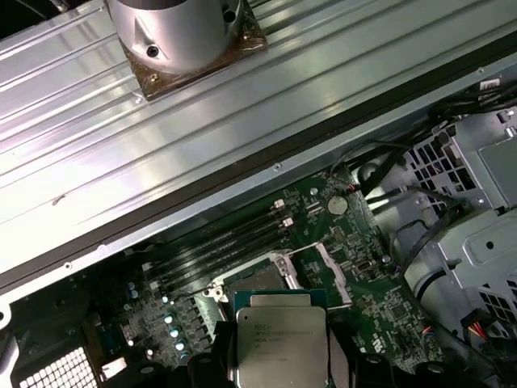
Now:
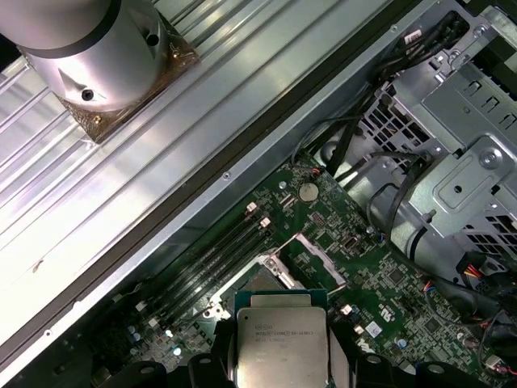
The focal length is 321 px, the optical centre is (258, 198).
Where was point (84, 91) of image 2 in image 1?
[150, 47]
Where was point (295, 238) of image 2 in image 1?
[314, 245]
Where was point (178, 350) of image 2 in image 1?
[169, 318]
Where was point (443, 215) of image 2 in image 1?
[467, 266]
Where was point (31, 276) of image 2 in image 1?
[50, 208]
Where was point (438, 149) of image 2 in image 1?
[480, 200]
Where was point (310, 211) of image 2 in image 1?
[333, 224]
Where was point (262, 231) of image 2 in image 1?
[282, 230]
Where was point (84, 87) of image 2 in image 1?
[152, 43]
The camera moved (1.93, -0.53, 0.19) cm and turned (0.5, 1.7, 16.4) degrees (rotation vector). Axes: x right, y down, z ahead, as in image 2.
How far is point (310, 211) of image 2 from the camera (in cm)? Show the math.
In image 1: (333, 224)
Lens distortion: small
Without the rotation = (333, 224) rotated by (-0.5, -1.7, -16.4) degrees = (328, 206)
Disparity in x = 328 − 310 = 18 px
Pixels from centre = 328 − 258 = 70 px
Depth = (focal length × move right − pixels from centre × move ahead) / disparity = (321 × 1.93 − 70 × 0.19) / 18 = (619.53 − 13.3) / 18 = 606.23 / 18 = 33.7 cm
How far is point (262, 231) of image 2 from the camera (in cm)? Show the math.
In image 1: (282, 230)
Lens distortion: small
Without the rotation = (282, 230) rotated by (-0.5, -1.7, -16.4) degrees = (281, 226)
Disparity in x = 281 − 262 = 19 px
Pixels from centre = 281 − 258 = 23 px
Depth = (focal length × move right − pixels from centre × move ahead) / disparity = (321 × 1.93 − 23 × 0.19) / 19 = (619.53 − 4.37) / 19 = 615.16 / 19 = 32.4 cm
